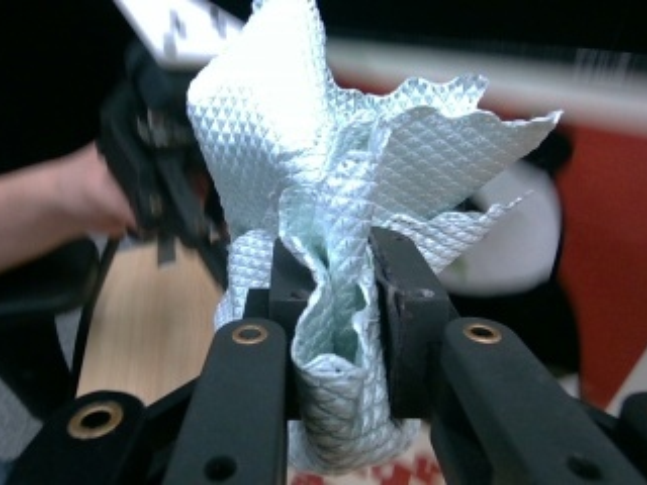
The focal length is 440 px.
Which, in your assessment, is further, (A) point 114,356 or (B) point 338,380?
(A) point 114,356

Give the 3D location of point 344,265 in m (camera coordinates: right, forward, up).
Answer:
(0.004, 0.084, -0.004)

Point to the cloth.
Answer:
[352,130]

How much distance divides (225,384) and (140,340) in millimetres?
399

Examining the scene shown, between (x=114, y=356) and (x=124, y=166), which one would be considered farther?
(x=114, y=356)

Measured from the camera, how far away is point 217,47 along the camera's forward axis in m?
0.20

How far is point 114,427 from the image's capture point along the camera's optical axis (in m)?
0.06

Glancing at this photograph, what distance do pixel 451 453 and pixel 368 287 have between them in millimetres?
31

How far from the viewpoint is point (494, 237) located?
145mm

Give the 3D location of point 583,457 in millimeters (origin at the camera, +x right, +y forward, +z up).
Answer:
(29, 50, -24)

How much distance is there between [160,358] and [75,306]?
9.0 centimetres

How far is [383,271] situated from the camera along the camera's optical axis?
0.09 m

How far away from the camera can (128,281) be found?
0.47 m

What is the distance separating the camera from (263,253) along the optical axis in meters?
0.11

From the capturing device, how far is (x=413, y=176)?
10.9 cm

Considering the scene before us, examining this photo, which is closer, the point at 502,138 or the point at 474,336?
the point at 474,336

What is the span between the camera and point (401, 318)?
0.252 feet
